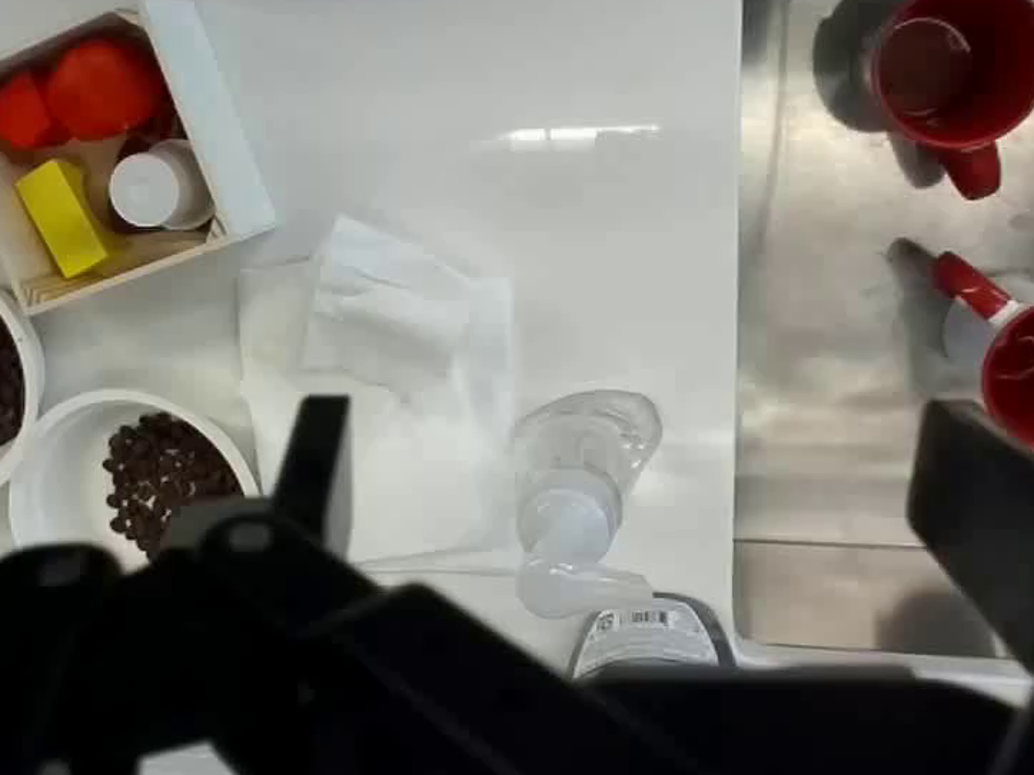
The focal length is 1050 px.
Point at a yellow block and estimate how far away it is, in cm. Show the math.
Pixel: (52, 192)
Edge pixels: (40, 167), (96, 265)
Size in the image = sqrt((96 - 40)**2 + (265 - 167)**2) = 113 px
Physical size ~ 6.1 cm
Distance = focal length * physical size / size in the image = 1050 * 6.1 / 113 = 56.7 cm
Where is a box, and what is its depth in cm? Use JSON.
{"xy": [166, 20], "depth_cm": 53.1}
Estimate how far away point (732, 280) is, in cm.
54.2
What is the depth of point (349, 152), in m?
0.569
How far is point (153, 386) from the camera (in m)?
0.621
